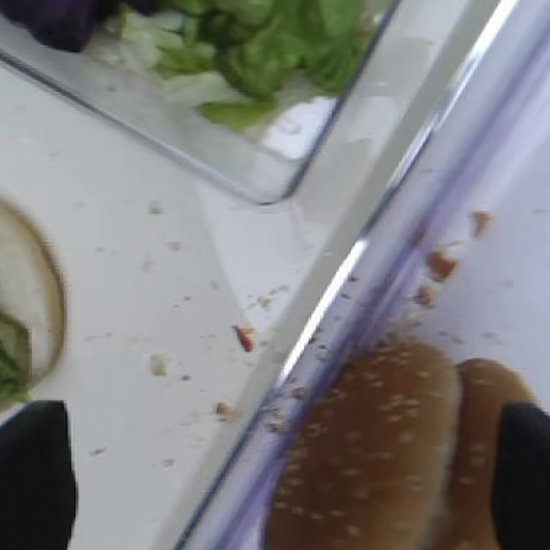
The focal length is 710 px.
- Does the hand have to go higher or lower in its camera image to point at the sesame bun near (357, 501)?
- down
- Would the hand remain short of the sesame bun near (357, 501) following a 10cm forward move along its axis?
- no
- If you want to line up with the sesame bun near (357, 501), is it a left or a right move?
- right
